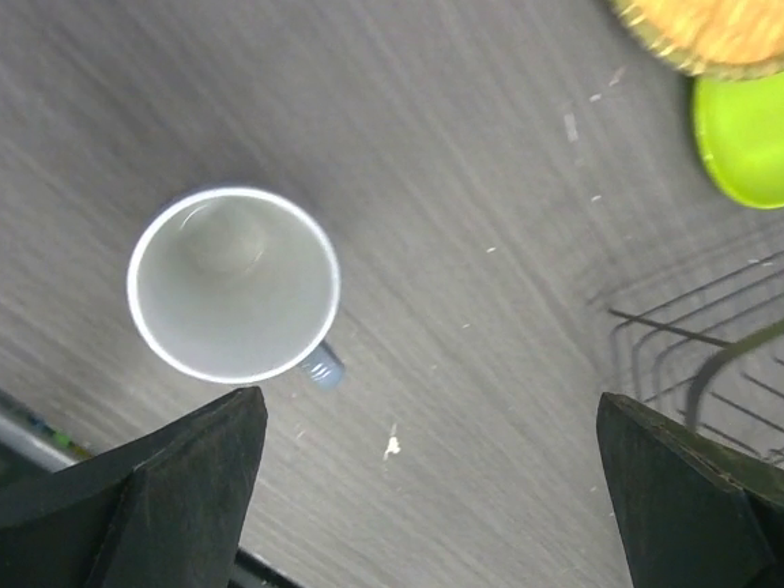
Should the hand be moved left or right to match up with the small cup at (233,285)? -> Left
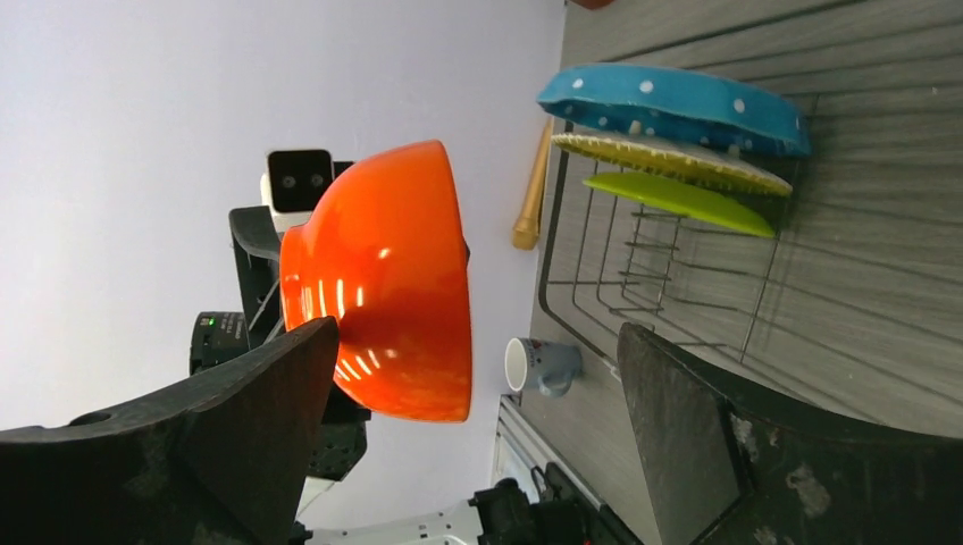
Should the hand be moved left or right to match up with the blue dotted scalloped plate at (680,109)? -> Right
